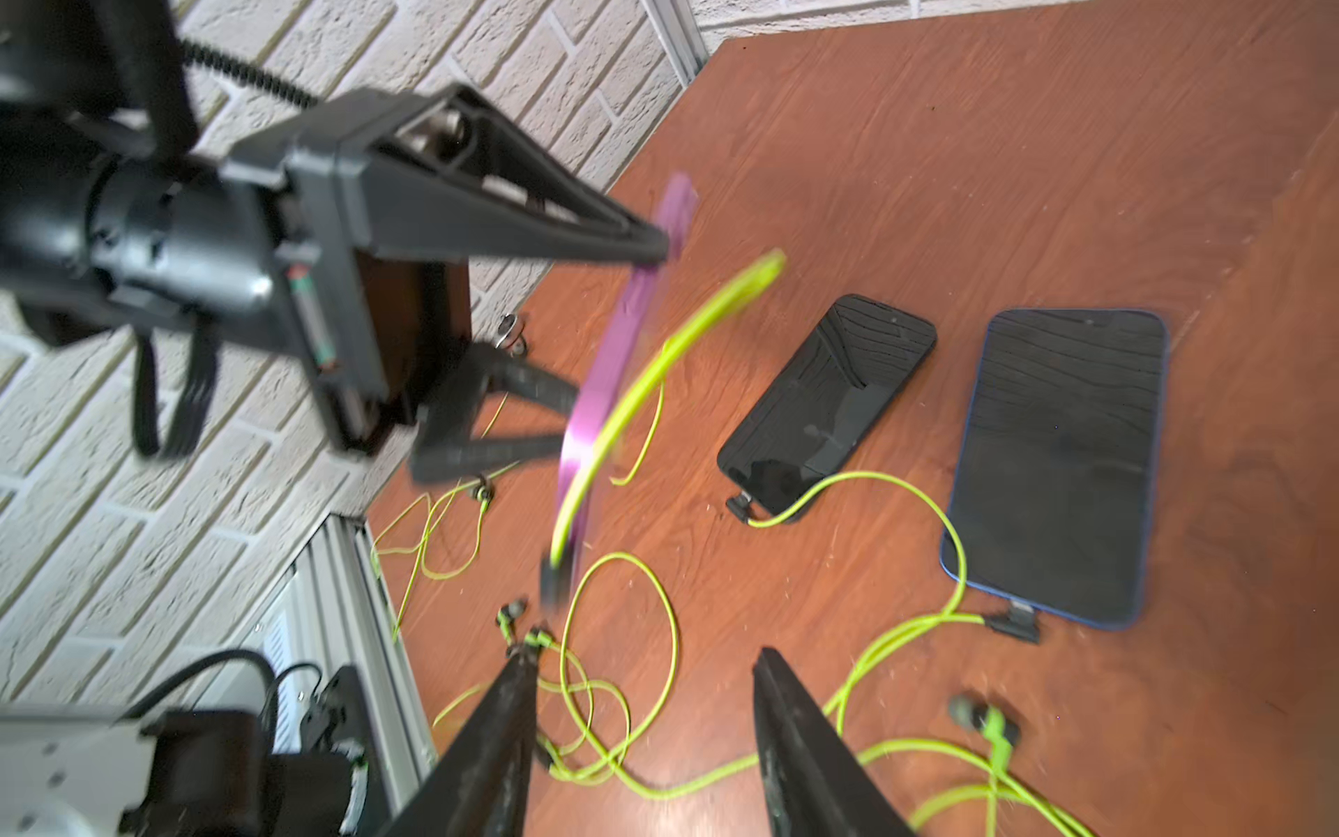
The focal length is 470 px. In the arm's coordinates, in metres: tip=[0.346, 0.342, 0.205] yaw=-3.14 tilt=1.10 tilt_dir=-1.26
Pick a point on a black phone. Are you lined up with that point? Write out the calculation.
Black phone: pixel (853, 364)
Going straight down, the gripper lands at: (844, 706)
Error right in the image ≈ 0.041 m
Error up in the image ≈ 0.173 m
Image right, in the arm's axes = (cos(yaw), sin(yaw)) = (cos(-3.14), sin(-3.14)) = (-1.000, -0.002)
Image up, in the arm's axes = (-sin(yaw), cos(yaw)) = (0.002, -1.000)
Move = error right · image right + error up · image up = 0.041 · (-1.000, -0.002) + 0.173 · (0.002, -1.000) = (-0.041, -0.173) m
New position = tip + move = (0.346, 0.342) + (-0.041, -0.173) = (0.305, 0.169) m
Distance to move = √((-0.041)² + (-0.173)²) = 0.178 m
Lined up (within 0.02 m)? 0.178 ≥ 0.02, so no
